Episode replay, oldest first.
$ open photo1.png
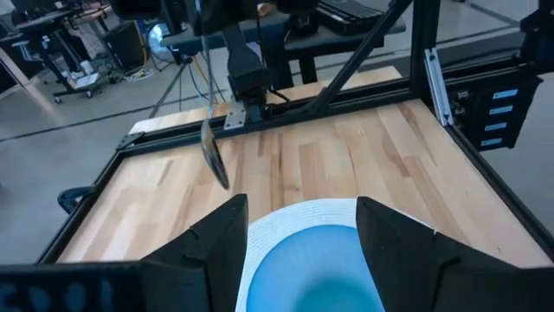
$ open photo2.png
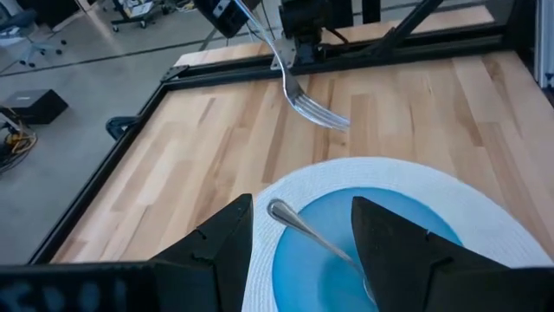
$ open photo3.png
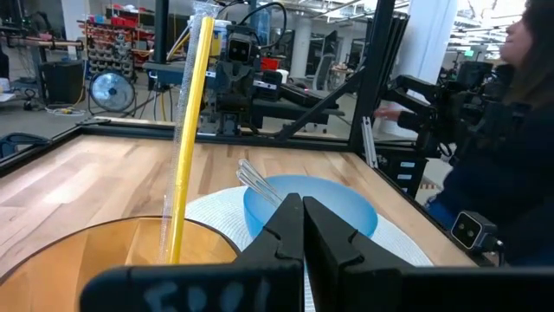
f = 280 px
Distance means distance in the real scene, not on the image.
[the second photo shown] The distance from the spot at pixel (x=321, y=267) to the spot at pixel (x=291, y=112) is 0.30 metres.
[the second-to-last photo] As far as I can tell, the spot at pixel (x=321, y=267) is 0.32 metres from the camera.
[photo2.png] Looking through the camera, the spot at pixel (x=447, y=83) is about 0.48 metres away.
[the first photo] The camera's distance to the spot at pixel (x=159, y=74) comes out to 4.10 metres.
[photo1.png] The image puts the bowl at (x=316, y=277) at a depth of 0.36 metres.
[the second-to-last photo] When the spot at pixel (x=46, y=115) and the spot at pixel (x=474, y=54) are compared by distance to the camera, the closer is the spot at pixel (x=474, y=54).
